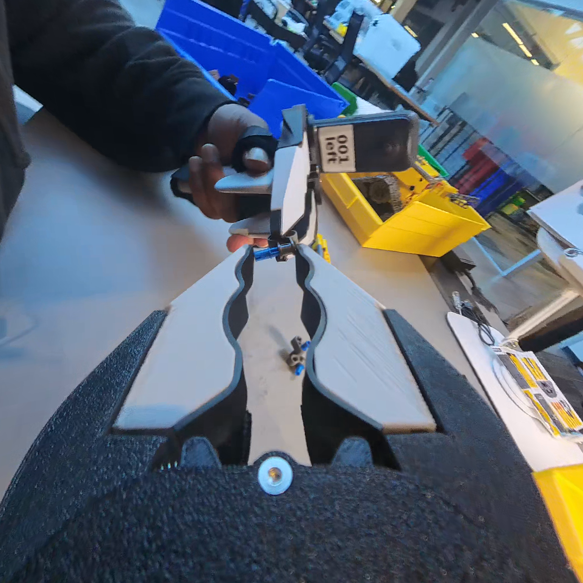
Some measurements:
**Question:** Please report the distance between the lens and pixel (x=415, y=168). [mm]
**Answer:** 474 mm

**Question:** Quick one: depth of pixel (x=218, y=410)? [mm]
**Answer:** 69 mm

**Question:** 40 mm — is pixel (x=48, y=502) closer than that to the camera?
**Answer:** no

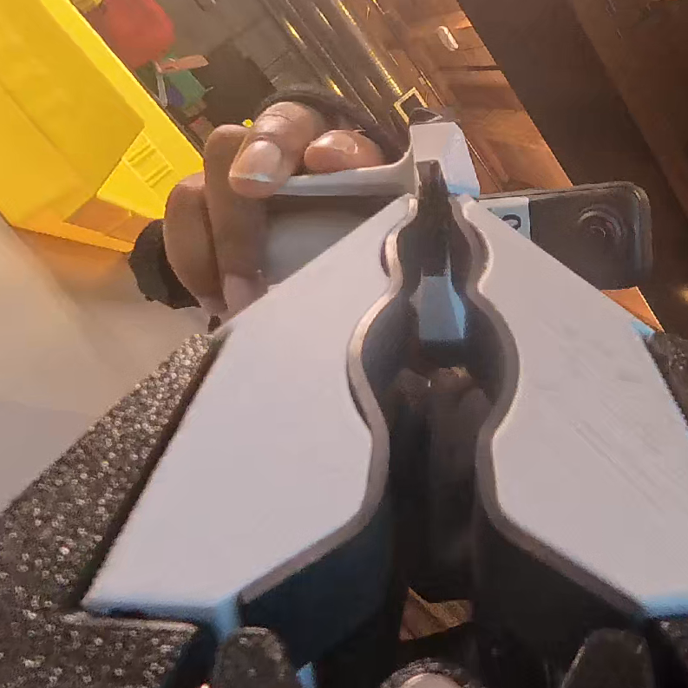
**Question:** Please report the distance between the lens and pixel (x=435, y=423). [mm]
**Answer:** 466 mm

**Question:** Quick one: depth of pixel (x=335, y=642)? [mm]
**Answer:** 80 mm

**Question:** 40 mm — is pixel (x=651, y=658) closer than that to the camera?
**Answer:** no

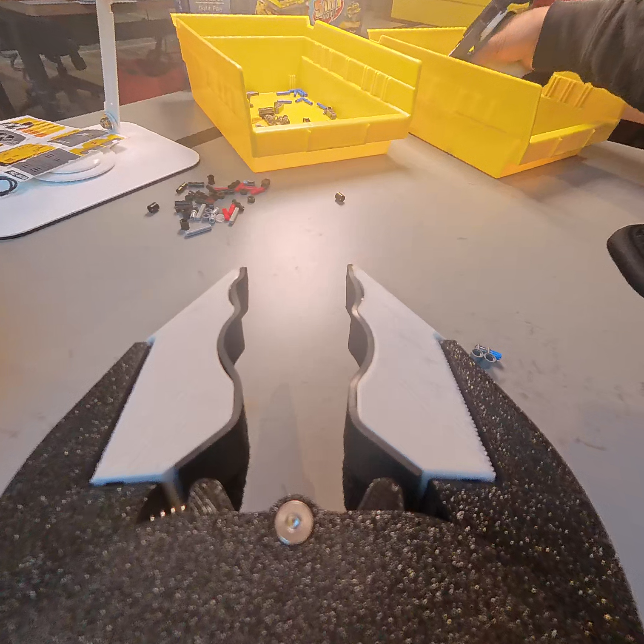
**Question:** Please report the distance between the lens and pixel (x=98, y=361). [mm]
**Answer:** 203 mm

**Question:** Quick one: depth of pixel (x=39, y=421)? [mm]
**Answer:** 176 mm

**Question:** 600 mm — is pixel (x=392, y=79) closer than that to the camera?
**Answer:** yes

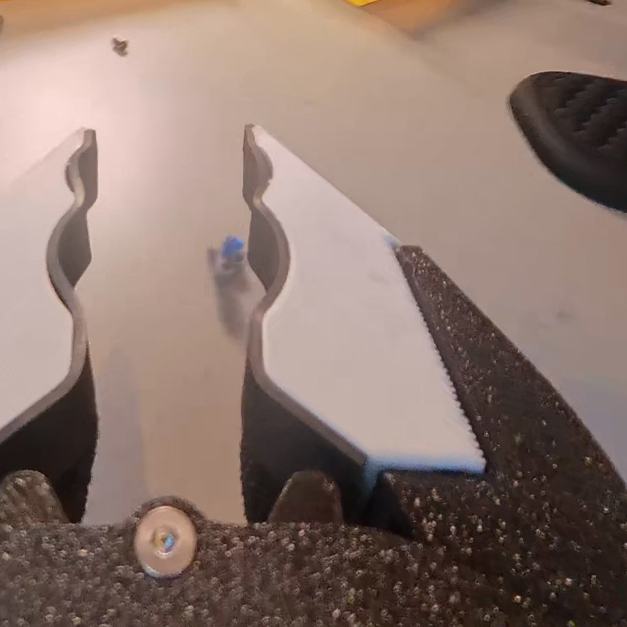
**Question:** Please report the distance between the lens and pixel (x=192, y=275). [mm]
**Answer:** 236 mm

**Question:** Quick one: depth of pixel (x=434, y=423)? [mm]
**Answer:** 77 mm

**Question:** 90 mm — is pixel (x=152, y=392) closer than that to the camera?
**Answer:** no

